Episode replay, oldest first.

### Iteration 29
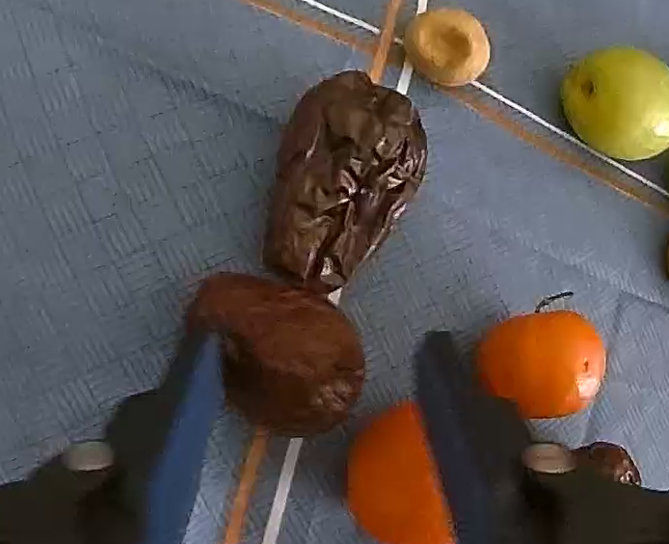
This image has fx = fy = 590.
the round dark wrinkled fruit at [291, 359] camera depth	0.125 meters
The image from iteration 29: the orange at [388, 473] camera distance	0.131 meters

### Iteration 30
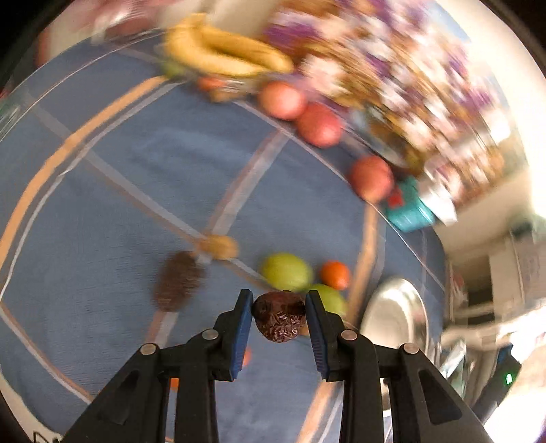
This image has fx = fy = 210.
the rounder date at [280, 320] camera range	0.108 meters
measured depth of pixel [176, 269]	0.156 meters

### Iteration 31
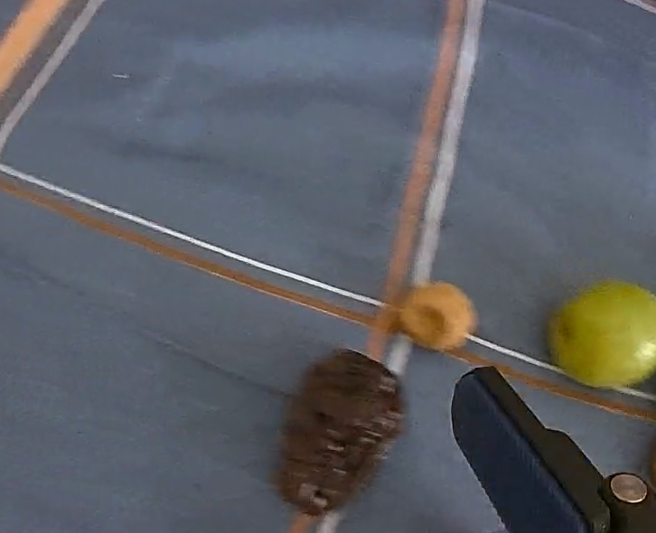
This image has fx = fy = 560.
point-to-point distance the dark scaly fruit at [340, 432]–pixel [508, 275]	0.093 meters
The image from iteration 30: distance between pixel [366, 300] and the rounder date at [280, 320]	0.221 meters
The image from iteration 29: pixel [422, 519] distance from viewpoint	0.129 meters
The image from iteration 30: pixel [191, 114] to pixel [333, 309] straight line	0.305 meters
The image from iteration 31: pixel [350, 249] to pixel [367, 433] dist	0.074 meters
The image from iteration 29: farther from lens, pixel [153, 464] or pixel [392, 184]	Pixel [392, 184]
